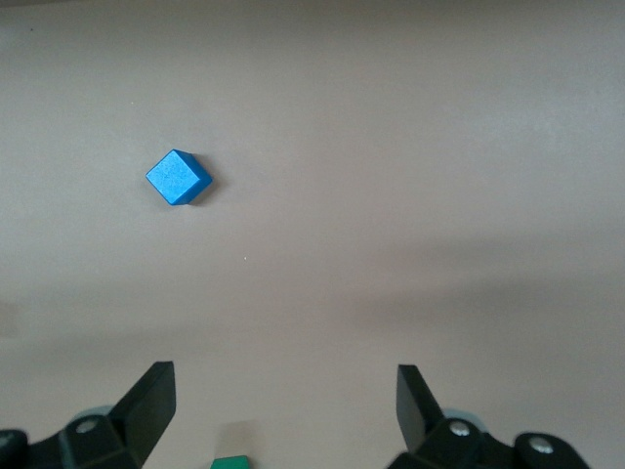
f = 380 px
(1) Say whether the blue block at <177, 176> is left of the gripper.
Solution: Yep.
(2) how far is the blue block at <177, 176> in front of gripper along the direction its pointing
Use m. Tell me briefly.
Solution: 0.294 m forward.
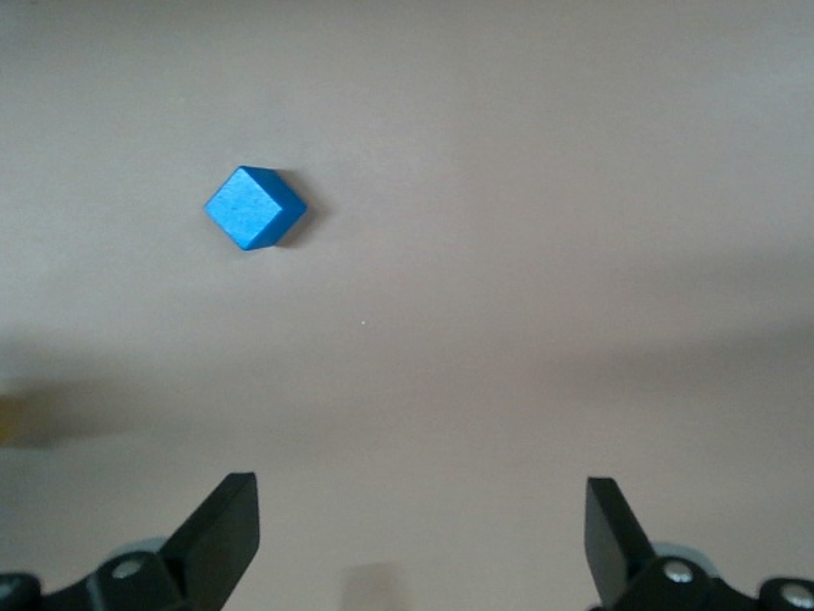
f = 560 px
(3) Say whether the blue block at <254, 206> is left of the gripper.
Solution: Yep.
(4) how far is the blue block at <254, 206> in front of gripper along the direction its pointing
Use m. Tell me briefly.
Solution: 0.283 m forward.
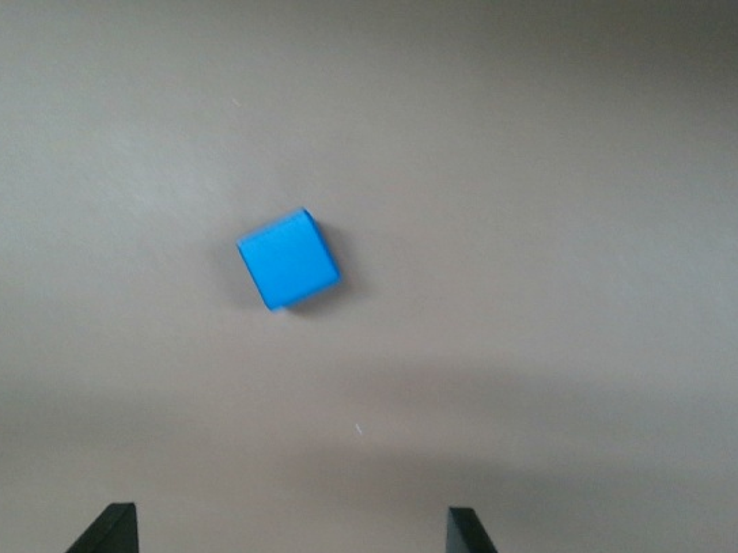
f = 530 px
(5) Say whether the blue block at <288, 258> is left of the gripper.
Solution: Yep.
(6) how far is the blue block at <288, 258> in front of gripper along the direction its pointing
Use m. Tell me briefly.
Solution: 0.169 m forward.
